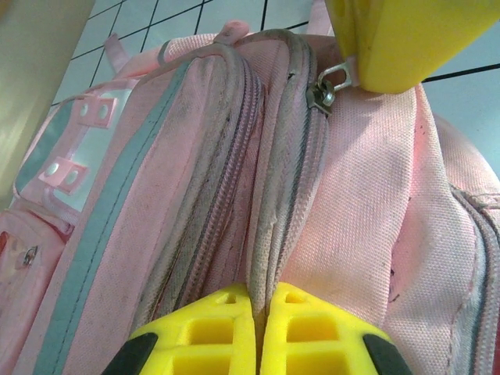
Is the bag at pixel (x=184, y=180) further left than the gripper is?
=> Yes.
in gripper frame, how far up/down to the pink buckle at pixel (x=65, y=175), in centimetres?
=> 3.2 down
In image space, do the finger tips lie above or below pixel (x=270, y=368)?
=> Above.
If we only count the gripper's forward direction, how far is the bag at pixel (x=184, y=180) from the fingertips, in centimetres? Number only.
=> 3.7
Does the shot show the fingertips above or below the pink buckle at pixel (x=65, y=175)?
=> Below.
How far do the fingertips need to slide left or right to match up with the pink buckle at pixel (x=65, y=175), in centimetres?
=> 15.7 to the left
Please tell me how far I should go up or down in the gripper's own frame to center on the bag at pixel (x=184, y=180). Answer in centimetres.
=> 2.4 up
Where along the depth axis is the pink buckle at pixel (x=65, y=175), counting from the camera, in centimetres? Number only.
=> 25.9
